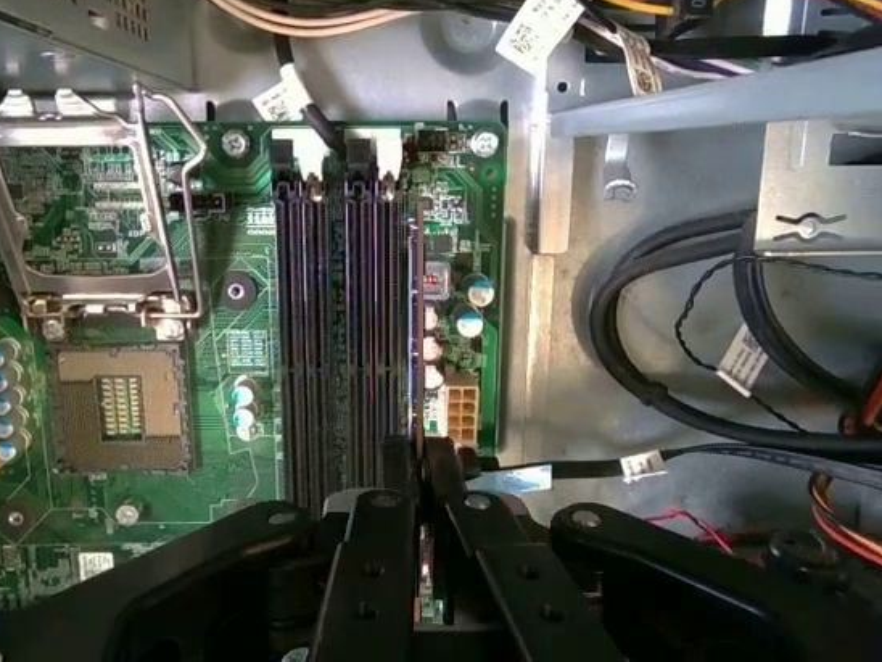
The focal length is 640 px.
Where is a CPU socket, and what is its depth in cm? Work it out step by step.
Pixel: (113, 405)
Opposite edges: (54, 412), (189, 407)
Apparent span = sqrt((189 - 54)**2 + (412 - 407)**2) = 135 px
Actual span ~ 4.2 cm
Distance = focal length * actual span / apparent span = 640 * 4.2 / 135 = 19.9 cm
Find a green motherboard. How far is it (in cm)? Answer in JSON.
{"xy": [227, 374], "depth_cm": 19.9}
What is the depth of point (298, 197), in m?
0.18
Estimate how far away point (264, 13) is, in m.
0.17
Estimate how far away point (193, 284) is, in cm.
19.0
